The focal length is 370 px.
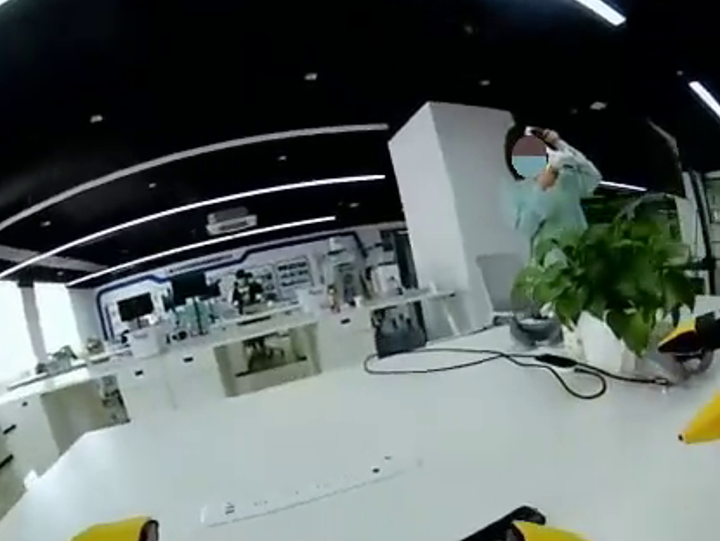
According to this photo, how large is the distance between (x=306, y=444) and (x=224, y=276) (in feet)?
15.541

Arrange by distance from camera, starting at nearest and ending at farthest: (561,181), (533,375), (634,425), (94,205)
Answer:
1. (634,425)
2. (533,375)
3. (561,181)
4. (94,205)

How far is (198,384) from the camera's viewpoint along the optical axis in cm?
231.5

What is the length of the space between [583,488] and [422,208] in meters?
3.408

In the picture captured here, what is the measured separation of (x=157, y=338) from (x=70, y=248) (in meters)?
3.200

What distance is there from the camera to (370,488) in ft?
1.315

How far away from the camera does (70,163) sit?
8.179 ft

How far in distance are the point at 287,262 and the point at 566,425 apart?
484.9 cm

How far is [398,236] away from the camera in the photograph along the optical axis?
514.5cm

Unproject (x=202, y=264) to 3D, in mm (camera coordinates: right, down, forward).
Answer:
(-2253, -151, 4948)

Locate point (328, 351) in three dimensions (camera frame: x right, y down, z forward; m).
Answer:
(-0.234, 0.605, 2.700)

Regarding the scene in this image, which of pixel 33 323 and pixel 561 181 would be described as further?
pixel 33 323

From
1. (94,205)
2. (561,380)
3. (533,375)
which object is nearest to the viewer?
(561,380)

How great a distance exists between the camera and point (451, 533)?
0.944 ft

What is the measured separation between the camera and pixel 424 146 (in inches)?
129.89

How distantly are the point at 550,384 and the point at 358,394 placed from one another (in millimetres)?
419

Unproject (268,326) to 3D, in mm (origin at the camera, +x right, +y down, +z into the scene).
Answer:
(-732, 440, 2835)

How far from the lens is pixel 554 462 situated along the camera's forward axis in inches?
14.44

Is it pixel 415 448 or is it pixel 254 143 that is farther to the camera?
pixel 254 143

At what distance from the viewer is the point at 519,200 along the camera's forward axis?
1.682 metres

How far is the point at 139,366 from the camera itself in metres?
2.202

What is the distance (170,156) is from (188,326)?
2363 mm

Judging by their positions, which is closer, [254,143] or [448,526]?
[448,526]
